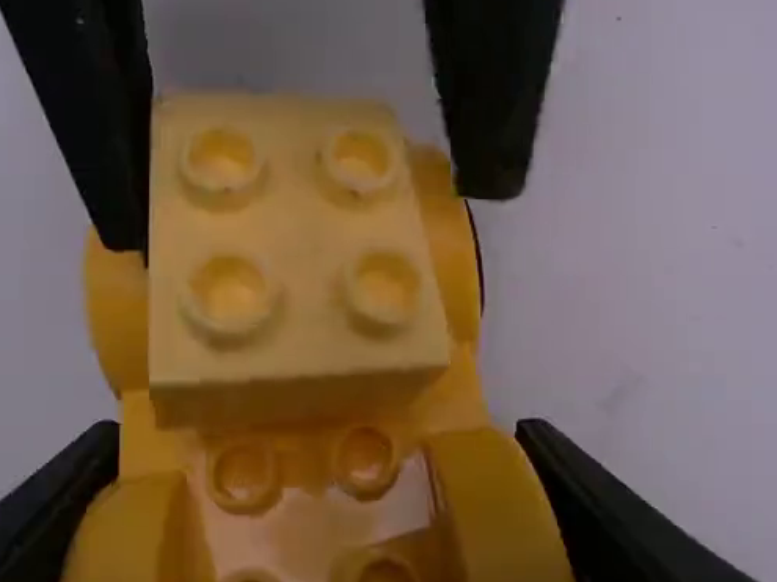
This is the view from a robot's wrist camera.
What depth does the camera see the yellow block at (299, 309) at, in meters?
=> Roughly 0.063 m from the viewpoint.
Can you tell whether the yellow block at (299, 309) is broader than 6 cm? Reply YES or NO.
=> NO
